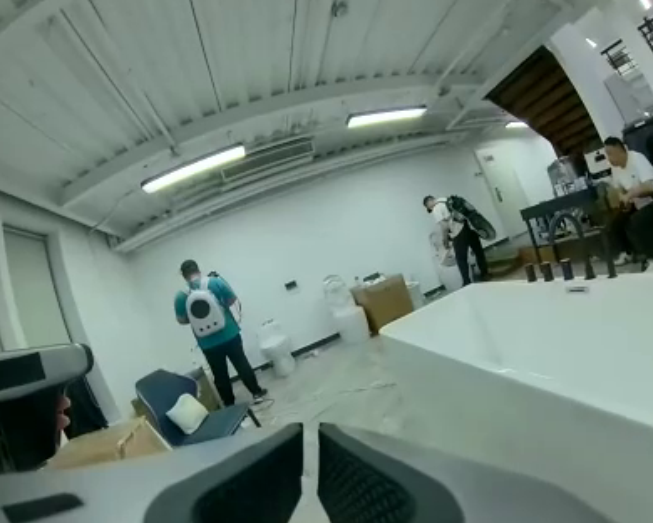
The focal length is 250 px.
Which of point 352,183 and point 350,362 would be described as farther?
point 352,183

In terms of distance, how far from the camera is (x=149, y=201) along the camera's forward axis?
3.183 metres

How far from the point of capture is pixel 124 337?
2551mm

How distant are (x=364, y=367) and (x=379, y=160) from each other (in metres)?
3.623

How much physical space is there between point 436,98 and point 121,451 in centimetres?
480.2

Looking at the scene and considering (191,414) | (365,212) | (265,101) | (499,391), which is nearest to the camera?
(499,391)

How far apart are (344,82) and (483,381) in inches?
125.22

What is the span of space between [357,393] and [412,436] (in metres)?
0.802

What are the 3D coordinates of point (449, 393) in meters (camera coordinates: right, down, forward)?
(0.457, 0.463, 0.799)

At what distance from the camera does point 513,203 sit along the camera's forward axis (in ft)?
15.933

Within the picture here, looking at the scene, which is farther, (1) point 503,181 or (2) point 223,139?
(1) point 503,181

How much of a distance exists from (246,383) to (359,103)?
378.4cm

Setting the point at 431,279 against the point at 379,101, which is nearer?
the point at 379,101

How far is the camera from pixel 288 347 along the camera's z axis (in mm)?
3241

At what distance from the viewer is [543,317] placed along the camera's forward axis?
1.000 metres

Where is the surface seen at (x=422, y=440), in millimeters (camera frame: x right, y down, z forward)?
(519, 903, 1078)

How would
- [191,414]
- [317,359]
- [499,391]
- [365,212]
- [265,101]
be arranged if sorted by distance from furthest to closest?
[365,212]
[317,359]
[265,101]
[191,414]
[499,391]

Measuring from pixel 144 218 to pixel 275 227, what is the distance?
7.047 feet

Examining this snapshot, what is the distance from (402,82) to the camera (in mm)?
2856

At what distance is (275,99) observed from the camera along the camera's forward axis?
2.506 metres

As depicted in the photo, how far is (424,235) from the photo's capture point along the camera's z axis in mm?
4492

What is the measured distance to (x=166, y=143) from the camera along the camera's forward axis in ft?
7.298

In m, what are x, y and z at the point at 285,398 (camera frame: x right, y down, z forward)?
(-0.403, 1.363, 2.278)
